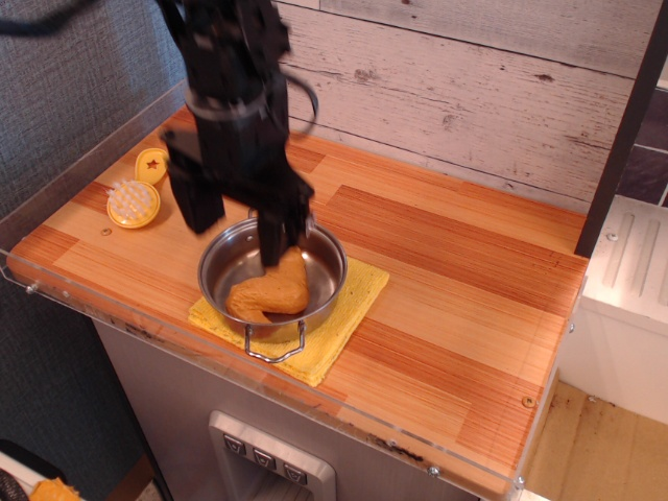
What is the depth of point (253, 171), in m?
0.344
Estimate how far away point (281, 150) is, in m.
0.356
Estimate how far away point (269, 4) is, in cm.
28.8
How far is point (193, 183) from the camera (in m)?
0.369
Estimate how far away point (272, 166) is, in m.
0.347
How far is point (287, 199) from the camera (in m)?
0.345
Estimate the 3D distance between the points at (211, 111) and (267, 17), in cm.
5.1
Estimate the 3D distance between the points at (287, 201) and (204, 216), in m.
0.077
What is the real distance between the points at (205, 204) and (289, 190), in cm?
8.0
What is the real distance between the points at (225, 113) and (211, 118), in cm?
0.8
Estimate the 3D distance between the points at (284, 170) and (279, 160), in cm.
0.9
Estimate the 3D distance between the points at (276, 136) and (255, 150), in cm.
1.9
